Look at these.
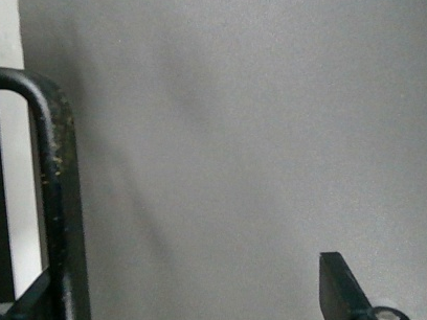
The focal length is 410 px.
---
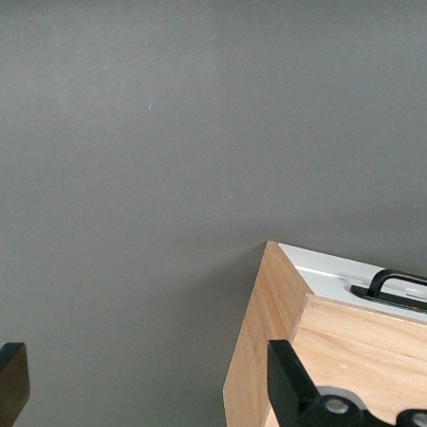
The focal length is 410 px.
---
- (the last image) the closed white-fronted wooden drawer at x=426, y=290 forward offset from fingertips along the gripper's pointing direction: 30.3 centimetres
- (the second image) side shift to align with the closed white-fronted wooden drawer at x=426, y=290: Right 29.9 centimetres
